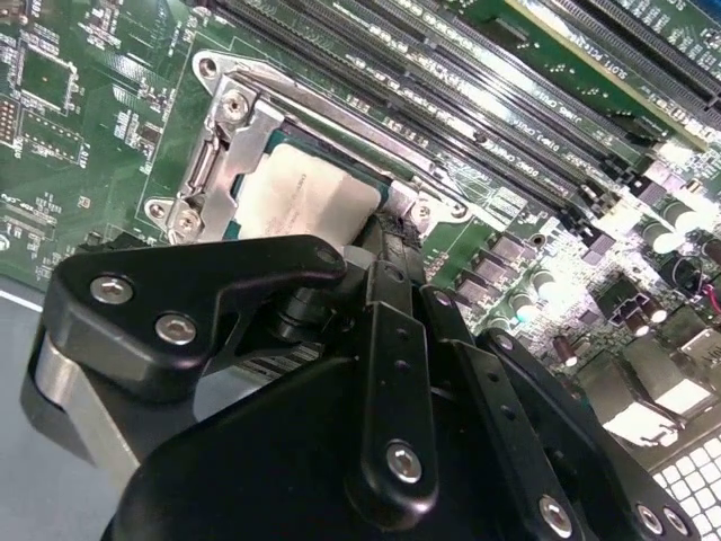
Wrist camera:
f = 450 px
Seen from the camera, which is farther off, point (x=653, y=256) or point (x=216, y=51)? Answer: point (x=653, y=256)
Could you estimate how far the cpu located at (x=302, y=197) is from the camera in mm? Number only. Answer: 150
Please tell me whether point (x=270, y=334) or point (x=474, y=431) is farther from the camera. Answer: point (x=270, y=334)
Point (x=87, y=23) is how far from the camera in mm? Number only. Answer: 132
How far off is the cpu located at (x=302, y=197) from point (x=216, y=51) in mm? Number only. Answer: 51
